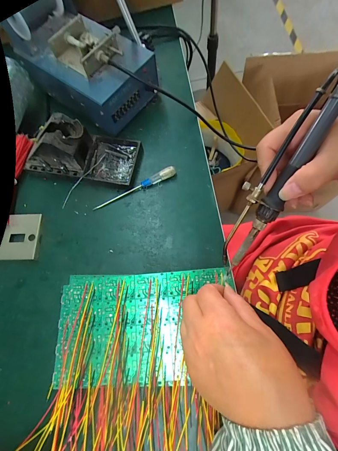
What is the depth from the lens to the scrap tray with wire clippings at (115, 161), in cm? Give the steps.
Edges: (87, 154), (136, 164)
True size across the view ≈ 7.2 cm
Apparent size = √((136 - 87)² + (164 - 154)²) = 50 px
Focal length ≈ 240 px
Depth = focal length × true size / apparent size = 240 × 7.2 / 50 = 34.6 cm
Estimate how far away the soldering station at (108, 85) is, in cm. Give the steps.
Edges: (12, 39), (134, 116)
True size across the view ≈ 21.8 cm
Apparent size = √((134 - 12)² + (116 - 39)²) = 144 px
Depth = focal length × true size / apparent size = 240 × 21.8 / 144 = 36.3 cm
